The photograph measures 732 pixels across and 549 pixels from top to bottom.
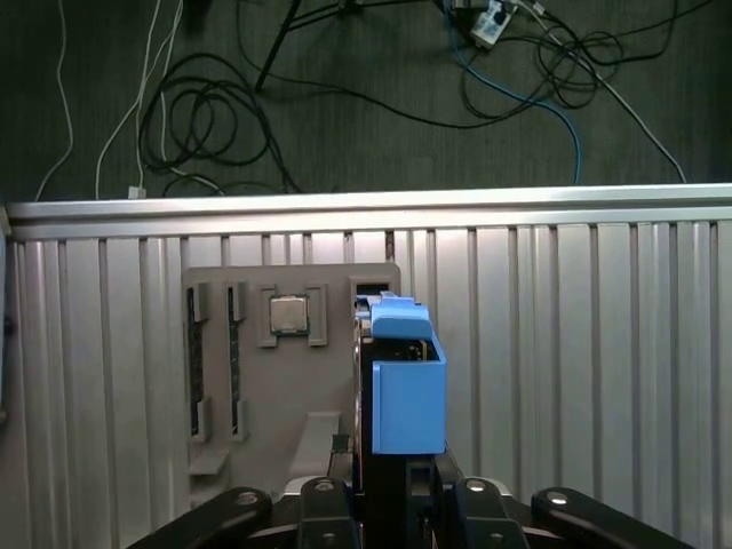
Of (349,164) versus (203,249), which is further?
(349,164)

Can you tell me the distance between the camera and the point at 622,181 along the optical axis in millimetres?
1290

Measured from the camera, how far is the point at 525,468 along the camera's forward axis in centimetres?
44.4

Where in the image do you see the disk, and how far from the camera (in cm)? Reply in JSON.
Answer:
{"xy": [406, 383], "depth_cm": 11.4}

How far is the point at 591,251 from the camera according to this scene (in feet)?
1.452

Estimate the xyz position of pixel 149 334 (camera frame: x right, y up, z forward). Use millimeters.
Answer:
(-212, -53, 441)

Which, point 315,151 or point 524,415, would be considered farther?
point 315,151

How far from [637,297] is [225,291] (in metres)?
0.396

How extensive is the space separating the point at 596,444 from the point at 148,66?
56.32 inches

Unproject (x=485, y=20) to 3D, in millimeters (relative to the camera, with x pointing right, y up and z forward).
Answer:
(335, 731, 1256)

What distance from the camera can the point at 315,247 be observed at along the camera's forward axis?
44.0 centimetres

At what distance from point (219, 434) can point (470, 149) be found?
1.093 metres

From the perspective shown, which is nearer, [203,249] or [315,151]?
[203,249]

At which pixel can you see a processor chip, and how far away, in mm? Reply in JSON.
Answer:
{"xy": [288, 315], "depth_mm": 420}

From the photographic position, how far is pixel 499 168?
1.288 meters

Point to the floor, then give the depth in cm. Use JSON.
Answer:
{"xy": [207, 114], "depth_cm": 128.6}

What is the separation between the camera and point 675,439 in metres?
0.444

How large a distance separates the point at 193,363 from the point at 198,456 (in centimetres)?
9.5

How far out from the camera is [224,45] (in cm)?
128.4

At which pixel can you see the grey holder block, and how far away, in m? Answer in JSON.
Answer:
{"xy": [246, 356], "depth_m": 0.432}

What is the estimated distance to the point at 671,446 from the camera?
445mm
